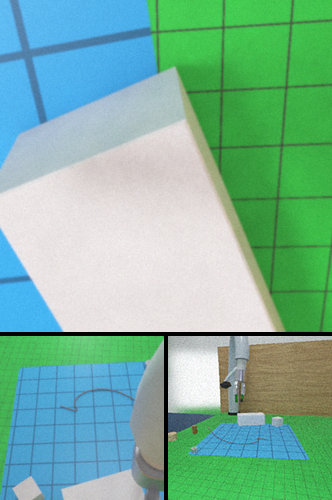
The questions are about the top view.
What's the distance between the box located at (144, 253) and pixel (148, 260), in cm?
0.3 centimeters
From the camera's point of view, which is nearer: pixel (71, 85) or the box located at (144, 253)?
the box located at (144, 253)
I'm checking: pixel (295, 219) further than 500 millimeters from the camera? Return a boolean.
false
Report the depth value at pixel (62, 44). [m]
0.203 meters
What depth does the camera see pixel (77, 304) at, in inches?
7.1 inches
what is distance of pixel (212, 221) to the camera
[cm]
17.0 centimeters
